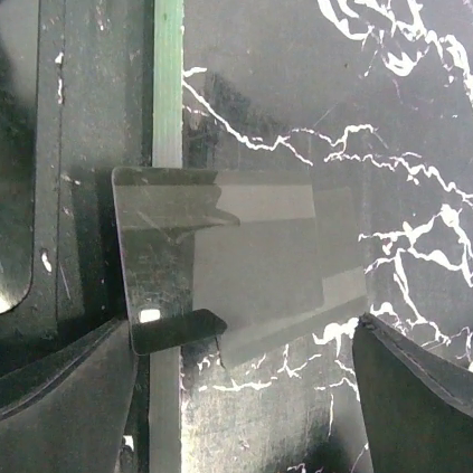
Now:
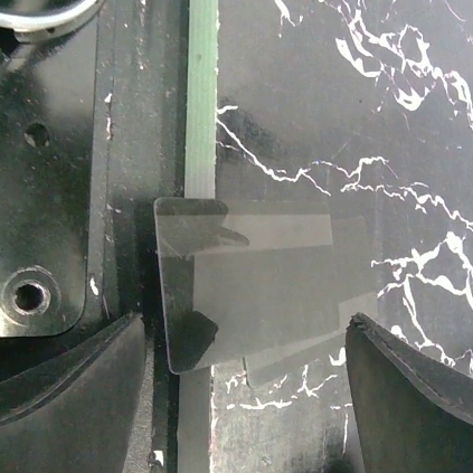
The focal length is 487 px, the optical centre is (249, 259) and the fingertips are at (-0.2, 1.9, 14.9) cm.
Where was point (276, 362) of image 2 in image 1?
[254, 342]
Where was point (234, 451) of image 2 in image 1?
[207, 435]
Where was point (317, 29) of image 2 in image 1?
out of view
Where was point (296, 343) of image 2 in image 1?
[276, 322]
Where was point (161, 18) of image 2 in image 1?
out of view
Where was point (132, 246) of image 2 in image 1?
[94, 220]
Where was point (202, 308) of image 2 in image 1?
[170, 285]
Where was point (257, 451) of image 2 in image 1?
[233, 434]
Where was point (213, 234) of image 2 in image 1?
[180, 206]
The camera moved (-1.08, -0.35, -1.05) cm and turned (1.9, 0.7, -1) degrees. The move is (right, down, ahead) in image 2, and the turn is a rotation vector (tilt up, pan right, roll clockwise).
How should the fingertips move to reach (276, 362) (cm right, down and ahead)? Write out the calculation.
Same point in image 1: (254, 342)
Lens distortion: small
Without the rotation = (254, 342) rotated by (-1.9, -0.7, 1) degrees = (246, 359)
Shift in x = 246 - 276 = -30 px
Pixels from centre = 246 - 249 = -3 px
Depth = (focal length * move right - pixels from centre * move ahead) / shift = (487 * (-1.08) - (-3) * (-1.05)) / (-30) = (-525.96 - 3.15) / (-30) = -529.11 / (-30) = 17.6 cm
Right of the camera = (x - centre x) * depth / focal length = (276 - 249) * 17.6 / 487 = 1.0 cm
Down from the camera = (y - centre y) * depth / focal length = (362 - 259) * 17.6 / 487 = 3.7 cm
From the fingertips = (right, down, depth) - fingertips = (1.0, 3.7, 17.6) - (-0.2, 1.9, 14.9) = (1.2, 1.8, 2.7) cm
Between the fingers? no
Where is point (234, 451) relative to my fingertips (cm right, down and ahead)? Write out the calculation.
Same point in image 1: (207, 435)
Lens distortion: small
Without the rotation = (207, 435) rotated by (-1.9, -0.7, 1) degrees = (197, 453)
Shift in x = 197 - 234 = -37 px
Pixels from centre = 197 - 249 = -52 px
Depth = (focal length * move right - pixels from centre * move ahead) / shift = (487 * (-1.08) - (-52) * (-1.05)) / (-37) = (-525.96 - 54.6) / (-37) = -580.56 / (-37) = 15.7 cm
Right of the camera = (x - centre x) * depth / focal length = (234 - 249) * 15.7 / 487 = -0.5 cm
Down from the camera = (y - centre y) * depth / focal length = (451 - 259) * 15.7 / 487 = 6.2 cm
From the fingertips = (right, down, depth) - fingertips = (-0.5, 6.2, 15.7) - (-0.2, 1.9, 14.9) = (-0.3, 4.3, 0.8) cm
Between the fingers? no
